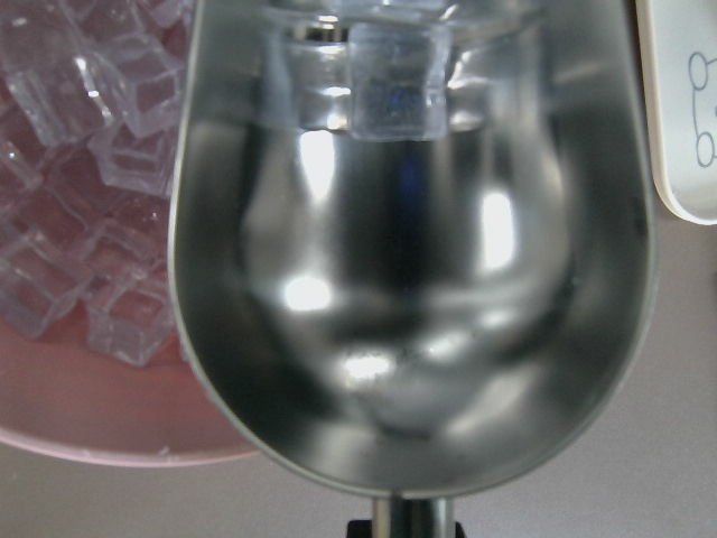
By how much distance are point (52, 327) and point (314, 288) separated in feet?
0.297

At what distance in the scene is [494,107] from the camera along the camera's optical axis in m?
0.114

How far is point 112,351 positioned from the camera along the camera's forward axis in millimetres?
158

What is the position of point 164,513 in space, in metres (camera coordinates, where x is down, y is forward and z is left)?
(0.110, 0.230, 0.087)

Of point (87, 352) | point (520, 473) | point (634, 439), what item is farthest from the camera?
point (634, 439)

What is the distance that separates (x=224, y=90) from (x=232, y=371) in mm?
59

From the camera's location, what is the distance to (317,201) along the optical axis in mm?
116

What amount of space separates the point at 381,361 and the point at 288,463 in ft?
0.094

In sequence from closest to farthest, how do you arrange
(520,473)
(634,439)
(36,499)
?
(520,473) < (36,499) < (634,439)

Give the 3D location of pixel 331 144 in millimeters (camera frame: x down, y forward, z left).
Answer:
(-27, 115, 6)

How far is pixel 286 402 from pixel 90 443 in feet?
0.180

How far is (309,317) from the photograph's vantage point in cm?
11.6

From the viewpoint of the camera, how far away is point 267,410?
0.108 metres

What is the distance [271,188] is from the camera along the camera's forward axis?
11.5cm

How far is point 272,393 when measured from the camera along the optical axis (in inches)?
4.35

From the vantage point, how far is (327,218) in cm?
11.6

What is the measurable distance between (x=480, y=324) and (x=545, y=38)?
6.3 cm

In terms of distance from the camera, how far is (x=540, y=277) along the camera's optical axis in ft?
0.386

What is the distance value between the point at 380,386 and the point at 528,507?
0.714 ft

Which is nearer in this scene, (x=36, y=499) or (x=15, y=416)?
(x=15, y=416)

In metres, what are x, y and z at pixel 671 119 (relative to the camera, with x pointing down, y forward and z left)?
(-0.077, 0.270, -0.163)

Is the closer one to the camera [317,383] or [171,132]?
[317,383]

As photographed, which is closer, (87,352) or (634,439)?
(87,352)
